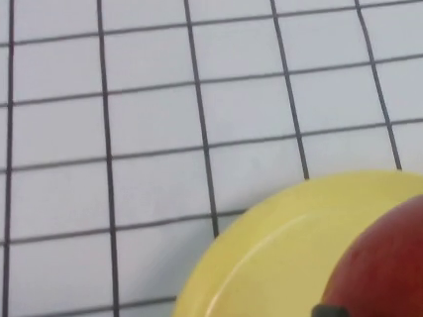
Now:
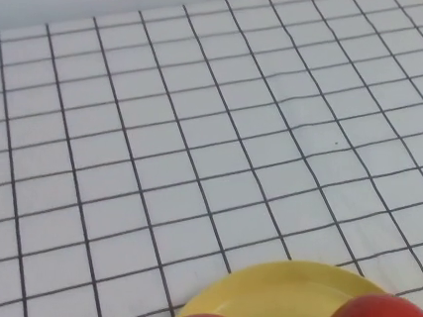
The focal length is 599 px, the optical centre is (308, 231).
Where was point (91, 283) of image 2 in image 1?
[105, 160]
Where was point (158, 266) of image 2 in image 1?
[203, 149]
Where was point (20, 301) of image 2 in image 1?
[3, 173]
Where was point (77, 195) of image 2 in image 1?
[102, 20]
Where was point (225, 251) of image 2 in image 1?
[303, 136]
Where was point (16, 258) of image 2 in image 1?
[7, 105]
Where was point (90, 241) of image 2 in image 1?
[112, 93]
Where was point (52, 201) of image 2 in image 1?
[67, 25]
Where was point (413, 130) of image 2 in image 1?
out of view
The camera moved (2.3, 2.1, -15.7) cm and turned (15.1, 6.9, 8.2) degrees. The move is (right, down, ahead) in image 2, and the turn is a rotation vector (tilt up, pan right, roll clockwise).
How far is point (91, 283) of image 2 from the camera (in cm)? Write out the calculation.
In image 1: (105, 160)
Lens distortion: small
With the camera's turn undone = (105, 160) rotated by (-15.1, -6.9, -8.2) degrees = (21, 356)
Shift in y = 356 − 283 = 73 px
Pixels from centre = 356 − 231 = 125 px
Depth = (focal length × move down − pixels from centre × move ahead) / shift = (599 × 2.1 − 125 × (-15.7)) / 73 = (1257.9 − (-1962.5)) / 73 = 3220.4 / 73 = 44.1 cm
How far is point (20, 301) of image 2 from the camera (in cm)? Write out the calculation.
In image 1: (3, 173)
Lens distortion: small
With the camera's turn undone = (3, 173) rotated by (-15.1, -6.9, -8.2) degrees = (-96, 388)
Shift in x = -96 − 20 = -116 px
Pixels from centre = -96 − 308 = -404 px
Depth = (focal length × move right − pixels from centre × move ahead) / shift = (599 × 2.3 − (-404) × (-15.7)) / (-116) = (1377.7 − 6342.8) / (-116) = -4965.1 / (-116) = 42.8 cm
